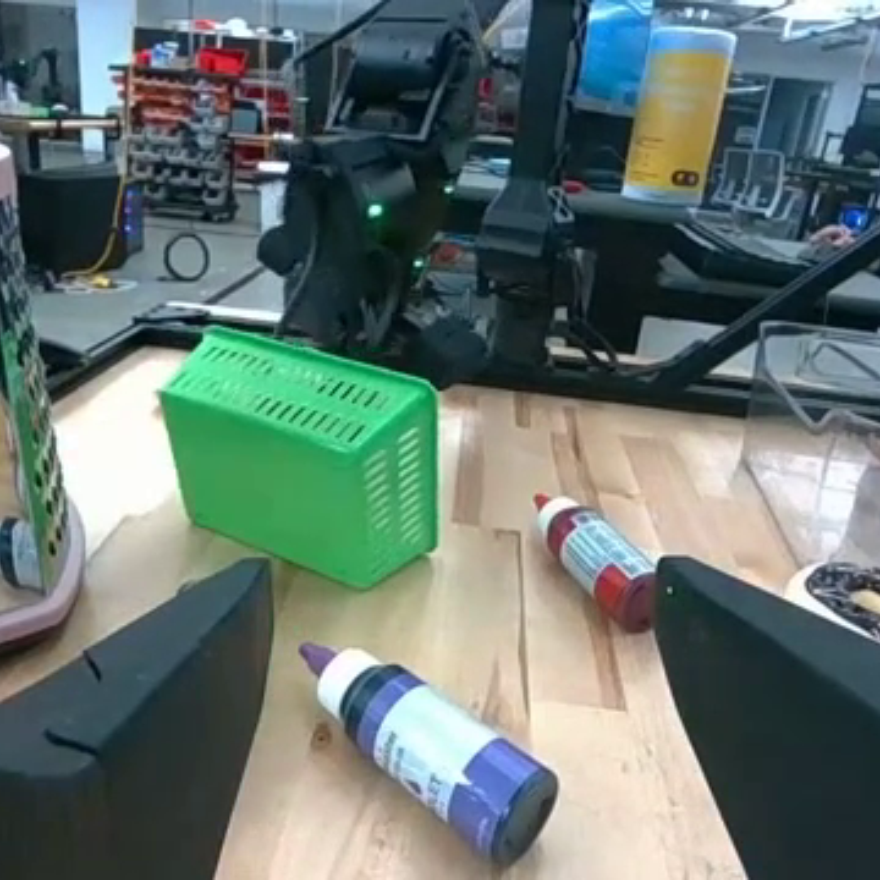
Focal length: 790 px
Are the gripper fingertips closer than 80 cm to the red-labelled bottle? yes
